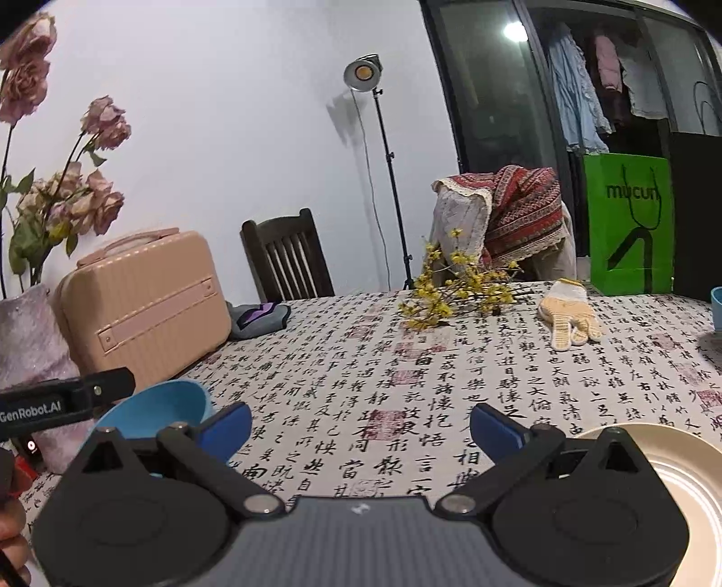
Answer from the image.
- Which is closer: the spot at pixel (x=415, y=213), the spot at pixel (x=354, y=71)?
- the spot at pixel (x=354, y=71)
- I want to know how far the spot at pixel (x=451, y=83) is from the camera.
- 1.63 metres
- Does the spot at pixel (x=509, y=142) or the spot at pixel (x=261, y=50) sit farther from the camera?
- the spot at pixel (x=509, y=142)
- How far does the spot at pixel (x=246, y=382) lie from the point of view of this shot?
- 0.49 metres
